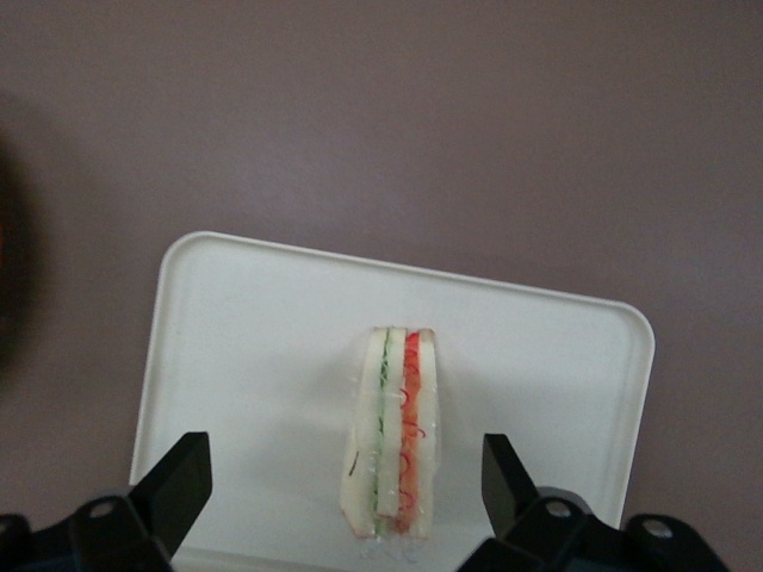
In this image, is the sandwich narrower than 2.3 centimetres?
nope
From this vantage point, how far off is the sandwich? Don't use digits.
twenty-eight centimetres
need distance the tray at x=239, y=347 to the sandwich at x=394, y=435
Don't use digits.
fifteen centimetres
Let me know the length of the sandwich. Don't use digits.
thirteen centimetres
